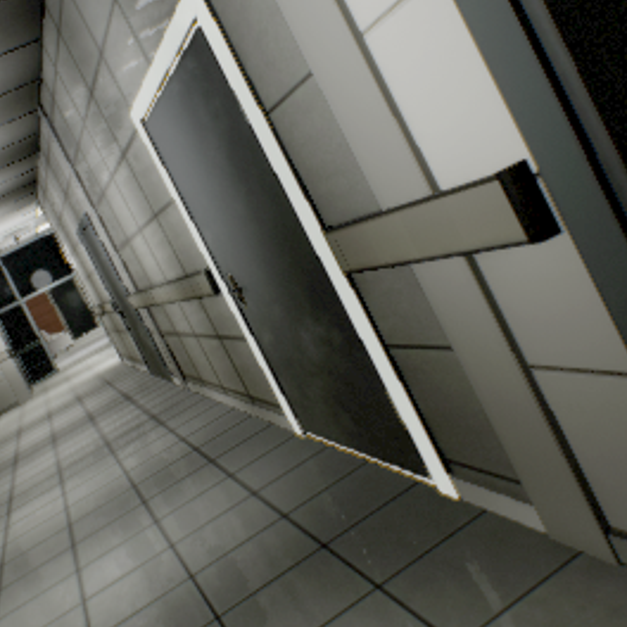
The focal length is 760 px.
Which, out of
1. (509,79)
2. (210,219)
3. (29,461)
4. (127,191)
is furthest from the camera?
(29,461)

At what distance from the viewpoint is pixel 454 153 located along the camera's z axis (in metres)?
1.93

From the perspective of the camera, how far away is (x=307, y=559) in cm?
312

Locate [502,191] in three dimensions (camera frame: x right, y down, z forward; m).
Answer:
(0.42, -0.28, 1.77)

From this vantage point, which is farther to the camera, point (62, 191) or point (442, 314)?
point (62, 191)

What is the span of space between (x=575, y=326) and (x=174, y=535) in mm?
2800

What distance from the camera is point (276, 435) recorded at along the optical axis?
4.88 meters

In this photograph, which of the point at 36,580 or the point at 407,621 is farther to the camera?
the point at 36,580

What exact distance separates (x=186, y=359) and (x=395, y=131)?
17.9ft

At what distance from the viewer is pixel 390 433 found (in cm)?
333

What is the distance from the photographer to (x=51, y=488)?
656cm

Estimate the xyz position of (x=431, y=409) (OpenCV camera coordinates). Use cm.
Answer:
(41, 34, 288)

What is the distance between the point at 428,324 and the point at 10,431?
35.8ft

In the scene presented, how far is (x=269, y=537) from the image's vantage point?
3.47 meters

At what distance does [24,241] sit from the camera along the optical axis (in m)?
18.1

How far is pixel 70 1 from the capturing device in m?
4.40

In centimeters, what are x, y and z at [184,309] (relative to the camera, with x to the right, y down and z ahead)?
(-107, -4, 610)

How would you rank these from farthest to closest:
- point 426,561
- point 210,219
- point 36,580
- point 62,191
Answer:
point 62,191 > point 36,580 > point 210,219 > point 426,561

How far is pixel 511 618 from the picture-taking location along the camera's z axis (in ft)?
7.34

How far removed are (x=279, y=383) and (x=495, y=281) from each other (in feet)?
8.62

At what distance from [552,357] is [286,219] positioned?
138 cm

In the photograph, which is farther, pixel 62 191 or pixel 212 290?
pixel 62 191

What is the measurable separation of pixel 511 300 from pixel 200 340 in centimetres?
432
